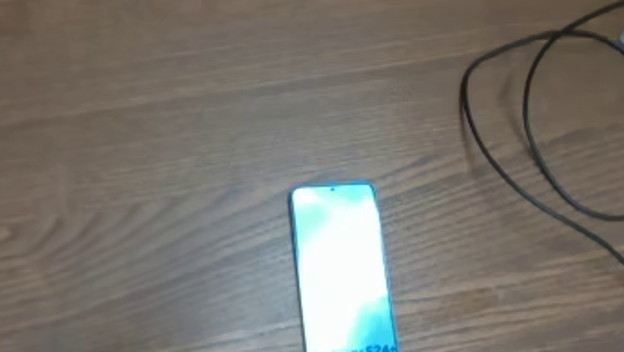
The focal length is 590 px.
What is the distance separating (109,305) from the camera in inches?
18.19

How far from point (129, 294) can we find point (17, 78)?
21.3cm

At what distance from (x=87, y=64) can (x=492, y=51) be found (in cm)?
38.8

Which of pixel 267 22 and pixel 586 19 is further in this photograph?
pixel 586 19

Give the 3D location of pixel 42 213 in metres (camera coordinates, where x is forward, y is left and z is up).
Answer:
(0.477, 0.218, -0.030)

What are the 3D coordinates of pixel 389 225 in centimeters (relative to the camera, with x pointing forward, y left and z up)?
(52.0, -6.8, -4.4)

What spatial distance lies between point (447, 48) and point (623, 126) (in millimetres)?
196

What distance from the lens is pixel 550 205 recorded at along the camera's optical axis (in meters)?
0.551

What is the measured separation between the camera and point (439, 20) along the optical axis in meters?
0.599

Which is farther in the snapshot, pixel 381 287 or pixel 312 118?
pixel 312 118

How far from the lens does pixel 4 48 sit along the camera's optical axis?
0.518m

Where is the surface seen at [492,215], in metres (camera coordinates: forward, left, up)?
(0.539, -0.166, -0.036)

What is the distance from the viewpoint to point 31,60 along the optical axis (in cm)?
51.8

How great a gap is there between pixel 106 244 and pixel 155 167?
0.247 feet

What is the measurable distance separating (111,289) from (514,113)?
40.4cm

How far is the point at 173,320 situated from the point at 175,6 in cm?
28.8

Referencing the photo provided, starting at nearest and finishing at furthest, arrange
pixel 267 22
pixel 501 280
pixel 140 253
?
pixel 140 253, pixel 501 280, pixel 267 22

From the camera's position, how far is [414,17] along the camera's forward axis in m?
0.595

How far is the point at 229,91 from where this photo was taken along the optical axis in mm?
538

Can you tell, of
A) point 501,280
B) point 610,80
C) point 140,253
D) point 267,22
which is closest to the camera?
point 140,253

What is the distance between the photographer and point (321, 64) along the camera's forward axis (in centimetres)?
56.2

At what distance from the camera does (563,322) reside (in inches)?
20.36

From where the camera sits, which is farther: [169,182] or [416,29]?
[416,29]
